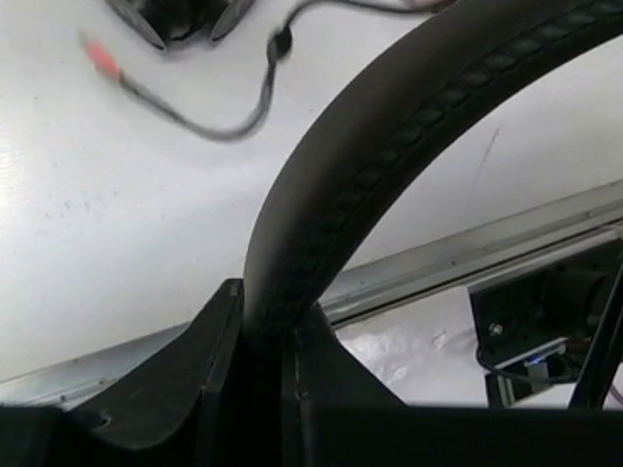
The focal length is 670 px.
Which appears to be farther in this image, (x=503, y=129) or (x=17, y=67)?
(x=503, y=129)

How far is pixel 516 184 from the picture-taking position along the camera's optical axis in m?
0.636

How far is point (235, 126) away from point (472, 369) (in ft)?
1.008

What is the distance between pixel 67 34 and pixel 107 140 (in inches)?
3.12

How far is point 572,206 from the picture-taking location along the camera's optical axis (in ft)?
2.180

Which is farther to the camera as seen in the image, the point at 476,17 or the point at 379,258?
the point at 379,258

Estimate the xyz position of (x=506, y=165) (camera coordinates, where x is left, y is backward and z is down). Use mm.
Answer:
(-183, -630, -64)

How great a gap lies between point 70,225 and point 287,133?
0.183m

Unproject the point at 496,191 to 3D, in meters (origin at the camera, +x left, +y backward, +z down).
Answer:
(-0.173, -0.626, -0.040)

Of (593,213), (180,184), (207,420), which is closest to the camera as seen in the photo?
(207,420)

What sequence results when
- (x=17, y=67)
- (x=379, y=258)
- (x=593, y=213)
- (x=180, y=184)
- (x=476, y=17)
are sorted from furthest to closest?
1. (x=593, y=213)
2. (x=379, y=258)
3. (x=180, y=184)
4. (x=17, y=67)
5. (x=476, y=17)

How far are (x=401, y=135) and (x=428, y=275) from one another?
51.2 cm

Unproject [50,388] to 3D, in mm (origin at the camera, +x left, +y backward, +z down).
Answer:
(187, -473, 110)

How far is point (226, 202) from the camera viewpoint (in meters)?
0.520

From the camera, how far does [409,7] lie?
1.911 feet

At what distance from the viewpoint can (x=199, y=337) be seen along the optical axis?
0.347ft

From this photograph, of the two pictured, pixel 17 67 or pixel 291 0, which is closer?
pixel 17 67

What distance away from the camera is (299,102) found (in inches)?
21.38

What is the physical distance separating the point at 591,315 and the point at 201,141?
36.1 centimetres

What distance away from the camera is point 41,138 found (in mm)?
463

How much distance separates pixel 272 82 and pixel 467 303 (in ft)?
0.861

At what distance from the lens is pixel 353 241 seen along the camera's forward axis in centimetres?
10.0

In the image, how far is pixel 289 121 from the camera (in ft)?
1.769
